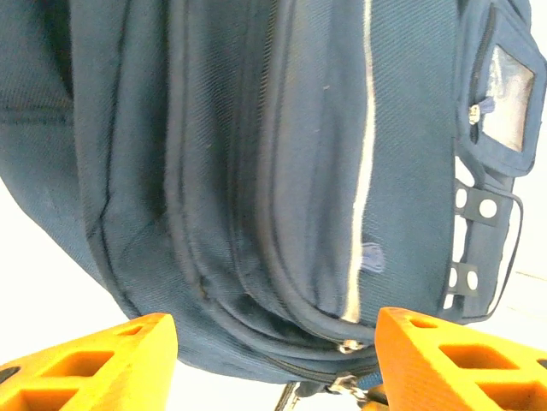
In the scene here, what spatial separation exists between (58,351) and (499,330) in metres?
0.793

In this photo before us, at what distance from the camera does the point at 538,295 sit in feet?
2.054

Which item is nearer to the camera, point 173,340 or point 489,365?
point 489,365

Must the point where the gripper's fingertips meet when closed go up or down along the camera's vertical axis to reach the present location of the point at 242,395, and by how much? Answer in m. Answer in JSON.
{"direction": "down", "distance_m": 0.121}

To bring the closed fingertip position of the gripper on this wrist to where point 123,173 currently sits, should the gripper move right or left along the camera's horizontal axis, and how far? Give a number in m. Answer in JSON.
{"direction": "left", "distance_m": 0.051}

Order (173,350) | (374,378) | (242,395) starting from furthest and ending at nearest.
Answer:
(242,395) > (374,378) > (173,350)

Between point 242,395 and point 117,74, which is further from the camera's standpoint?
point 242,395

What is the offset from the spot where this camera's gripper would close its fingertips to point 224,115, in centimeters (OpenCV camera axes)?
(-1.7, -6.4, 1.7)

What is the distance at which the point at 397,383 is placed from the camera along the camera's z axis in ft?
0.261

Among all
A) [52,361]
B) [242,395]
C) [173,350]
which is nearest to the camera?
[52,361]

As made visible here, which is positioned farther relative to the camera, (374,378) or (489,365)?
(374,378)

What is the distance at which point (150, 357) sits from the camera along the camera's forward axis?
7.7 centimetres

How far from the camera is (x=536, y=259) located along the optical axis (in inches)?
25.29

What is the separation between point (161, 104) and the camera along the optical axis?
112 millimetres

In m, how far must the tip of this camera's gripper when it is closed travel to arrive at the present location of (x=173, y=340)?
0.029

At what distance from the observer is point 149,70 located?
0.358ft

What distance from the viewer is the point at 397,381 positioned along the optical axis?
0.080 metres

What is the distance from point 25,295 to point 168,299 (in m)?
0.102

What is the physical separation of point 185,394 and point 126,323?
0.191 meters

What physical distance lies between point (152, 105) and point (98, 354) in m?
0.077

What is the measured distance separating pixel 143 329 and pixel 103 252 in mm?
48

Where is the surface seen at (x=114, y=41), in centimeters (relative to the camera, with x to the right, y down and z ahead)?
(-4.9, -5.1, 10.4)

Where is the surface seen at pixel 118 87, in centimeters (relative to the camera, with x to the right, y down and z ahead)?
(-4.9, -3.8, 10.7)

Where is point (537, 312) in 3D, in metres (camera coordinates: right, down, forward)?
(0.500, 0.201, 0.622)

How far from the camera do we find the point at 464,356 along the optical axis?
2.83 inches

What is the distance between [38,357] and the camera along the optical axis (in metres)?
0.069

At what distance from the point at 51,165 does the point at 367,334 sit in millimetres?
144
